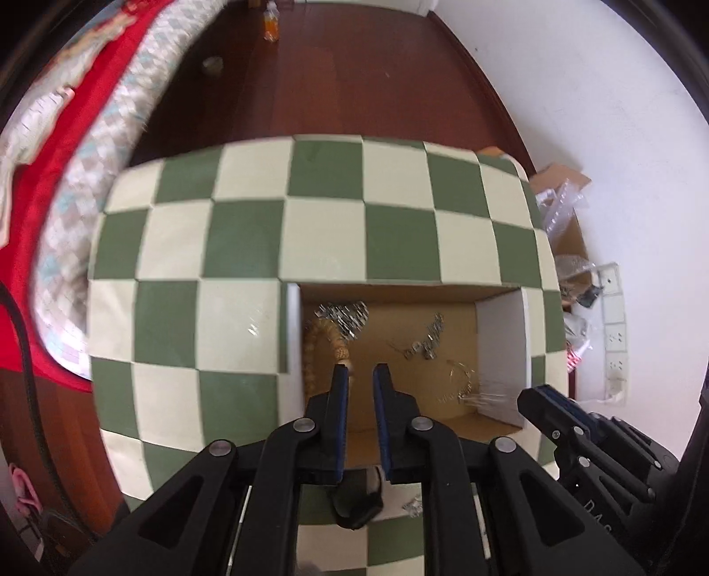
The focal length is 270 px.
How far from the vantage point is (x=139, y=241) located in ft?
0.65

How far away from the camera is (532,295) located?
26.6 cm

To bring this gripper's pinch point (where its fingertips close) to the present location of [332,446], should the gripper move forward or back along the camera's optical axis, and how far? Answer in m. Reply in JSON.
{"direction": "back", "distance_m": 0.060}

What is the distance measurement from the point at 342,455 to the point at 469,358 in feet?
0.66

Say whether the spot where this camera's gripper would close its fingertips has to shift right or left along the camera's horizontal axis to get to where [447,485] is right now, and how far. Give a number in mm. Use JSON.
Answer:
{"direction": "right", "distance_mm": 22}

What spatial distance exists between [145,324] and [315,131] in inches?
30.09

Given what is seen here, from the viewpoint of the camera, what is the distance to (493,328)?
219 mm

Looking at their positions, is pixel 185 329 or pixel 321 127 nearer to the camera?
pixel 185 329

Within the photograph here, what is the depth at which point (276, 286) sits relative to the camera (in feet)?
0.71

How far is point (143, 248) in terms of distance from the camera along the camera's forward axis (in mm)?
198

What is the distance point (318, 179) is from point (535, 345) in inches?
11.51

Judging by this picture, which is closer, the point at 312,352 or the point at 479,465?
the point at 479,465

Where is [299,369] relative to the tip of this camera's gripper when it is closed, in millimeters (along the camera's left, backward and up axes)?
(32, -19, -5)

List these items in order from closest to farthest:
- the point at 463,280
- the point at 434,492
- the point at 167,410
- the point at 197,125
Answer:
the point at 434,492, the point at 167,410, the point at 463,280, the point at 197,125

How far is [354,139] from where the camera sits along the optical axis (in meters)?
0.25

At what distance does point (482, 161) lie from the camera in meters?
0.28

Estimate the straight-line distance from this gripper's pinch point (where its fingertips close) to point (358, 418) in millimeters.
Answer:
104

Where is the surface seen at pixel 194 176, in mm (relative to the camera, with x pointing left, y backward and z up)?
(163, -217, 125)

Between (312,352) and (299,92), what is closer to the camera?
(312,352)

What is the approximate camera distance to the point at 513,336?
19.2cm

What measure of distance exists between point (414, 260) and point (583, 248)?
76.1 centimetres

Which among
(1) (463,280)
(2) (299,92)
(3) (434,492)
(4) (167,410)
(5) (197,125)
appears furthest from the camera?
(2) (299,92)

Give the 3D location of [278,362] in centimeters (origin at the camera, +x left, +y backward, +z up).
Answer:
(6.3, -20.9, -5.0)

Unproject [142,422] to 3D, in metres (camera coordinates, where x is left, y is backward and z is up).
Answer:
(0.199, -0.174, -0.114)

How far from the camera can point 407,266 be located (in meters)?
0.24

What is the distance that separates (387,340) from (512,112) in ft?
3.91

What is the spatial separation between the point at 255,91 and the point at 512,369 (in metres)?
1.08
